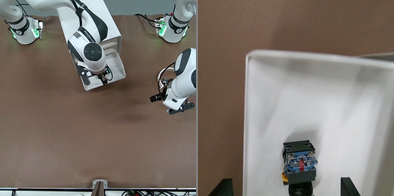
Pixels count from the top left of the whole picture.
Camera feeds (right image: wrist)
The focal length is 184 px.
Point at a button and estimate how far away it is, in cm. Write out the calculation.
Location: (300, 177)
Opposite edges: (282, 177), (315, 176)
Apparent size = √((315 - 282)² + (177 - 176)²) = 33 px
Physical size ≈ 3.6 cm
Distance = focal length · physical size / apparent size = 184 · 3.6 / 33 = 20.1 cm
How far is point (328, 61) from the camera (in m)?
0.156
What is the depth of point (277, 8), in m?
0.249
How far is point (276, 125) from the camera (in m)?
0.208
